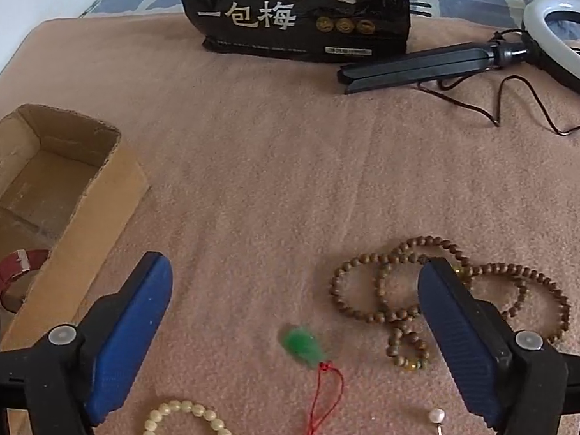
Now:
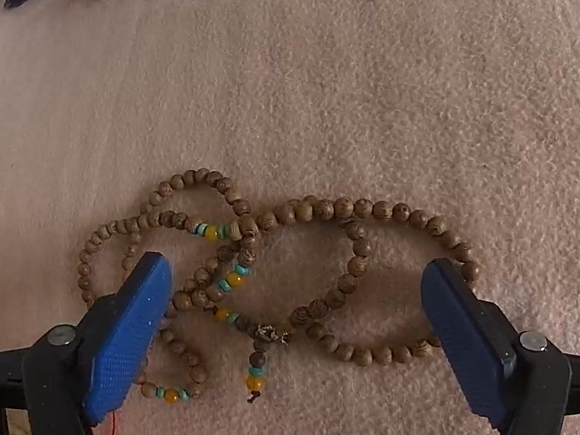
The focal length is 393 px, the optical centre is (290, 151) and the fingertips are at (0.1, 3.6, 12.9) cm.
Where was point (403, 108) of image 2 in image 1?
[539, 231]
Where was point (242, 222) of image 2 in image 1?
[467, 269]
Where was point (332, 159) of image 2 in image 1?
[506, 248]
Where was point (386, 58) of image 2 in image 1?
[532, 204]
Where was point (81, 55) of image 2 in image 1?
[318, 131]
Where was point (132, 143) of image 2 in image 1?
[379, 209]
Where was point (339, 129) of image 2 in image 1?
[509, 234]
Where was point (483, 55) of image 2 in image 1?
[576, 213]
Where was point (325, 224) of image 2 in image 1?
[504, 277]
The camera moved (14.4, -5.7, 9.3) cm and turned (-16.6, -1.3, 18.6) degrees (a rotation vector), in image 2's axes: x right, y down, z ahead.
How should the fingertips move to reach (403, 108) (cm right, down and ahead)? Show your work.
In image 1: (539, 231)
Lens distortion: too large to triangulate
Estimated depth ≈ 14.5 cm
Right of the camera ≈ 4.3 cm
Down from the camera ≈ -1.7 cm
Offset = (right, down, depth) - fingertips = (4.3, -1.7, 14.5) - (0.1, 3.6, 12.9) = (4.2, -5.3, 1.6) cm
Between the fingers? no
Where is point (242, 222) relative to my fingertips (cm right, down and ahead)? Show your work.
In image 1: (467, 269)
Lens distortion: too large to triangulate
Estimated depth ≈ 13.8 cm
Right of the camera = (x - centre x) × depth / focal length = (242 - 290) × 13.8 / 393 = -1.7 cm
Down from the camera = (y - centre y) × depth / focal length = (222 - 151) × 13.8 / 393 = 2.5 cm
Offset = (right, down, depth) - fingertips = (-1.7, 2.5, 13.8) - (0.1, 3.6, 12.9) = (-1.8, -1.1, 0.9) cm
Between the fingers? maybe
